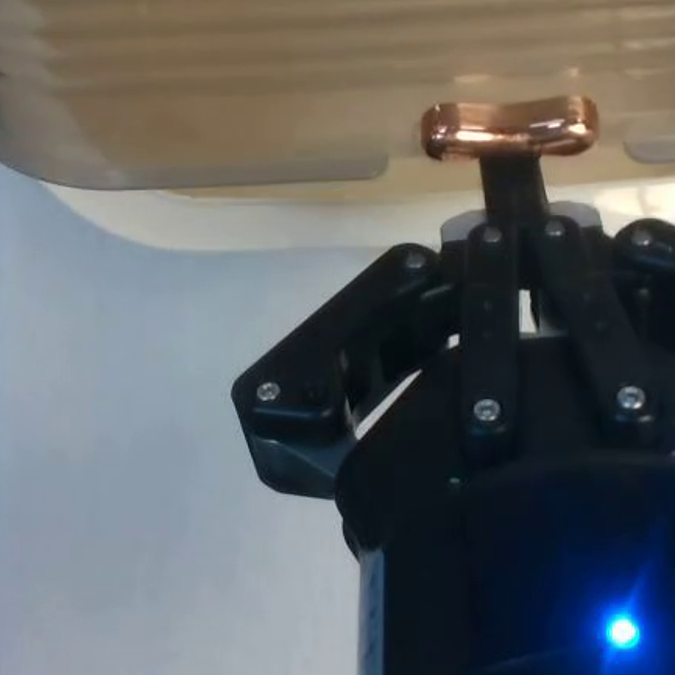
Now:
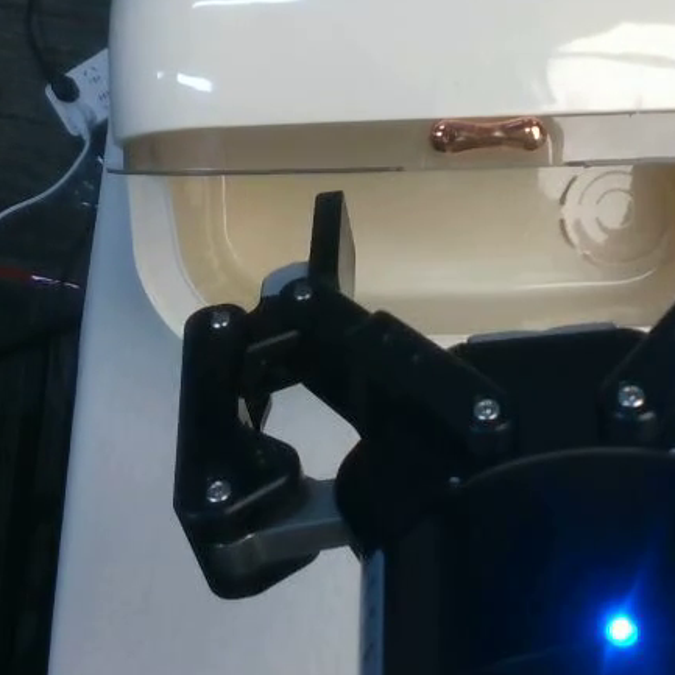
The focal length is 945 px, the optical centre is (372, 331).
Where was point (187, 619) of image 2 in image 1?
[144, 541]
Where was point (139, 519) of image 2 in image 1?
[74, 427]
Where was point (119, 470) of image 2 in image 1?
[42, 367]
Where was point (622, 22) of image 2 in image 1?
out of view
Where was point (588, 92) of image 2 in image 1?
out of view
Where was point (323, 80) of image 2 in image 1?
out of view
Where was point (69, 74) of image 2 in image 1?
out of view
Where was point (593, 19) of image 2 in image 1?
out of view
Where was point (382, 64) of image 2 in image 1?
out of view
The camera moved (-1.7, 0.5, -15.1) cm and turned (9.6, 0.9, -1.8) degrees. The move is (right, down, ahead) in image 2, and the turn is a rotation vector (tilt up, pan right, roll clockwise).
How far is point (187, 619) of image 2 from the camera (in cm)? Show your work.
Match in image 1: (144, 541)
Lens distortion: small
Corrected for the turn = (144, 541) rotated by (-9.6, -0.9, 1.8) degrees = (106, 708)
Disparity in y = 708 − 619 = 89 px
Pixels from centre = 708 − 331 = 377 px
Depth = (focal length × move down − pixels from centre × move ahead) ÷ disparity = (945 × 0.5 − 377 × (-15.1)) ÷ 89 = (472.5 − (-5692.7)) ÷ 89 = 6165.2 ÷ 89 = 69.3 cm
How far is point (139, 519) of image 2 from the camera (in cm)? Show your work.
Match in image 1: (74, 427)
Lens distortion: small
Corrected for the turn = (74, 427) rotated by (-9.6, -0.9, 1.8) degrees = (42, 582)
Disparity in x = 42 − 139 = -97 px
Pixels from centre = 42 − 372 = -330 px
Depth = (focal length × move right − pixels from centre × move ahead) ÷ disparity = (945 × (-1.7) − (-330) × (-15.1)) ÷ (-97) = (-1606.5 − 4983) ÷ (-97) = -6589.5 ÷ (-97) = 67.9 cm
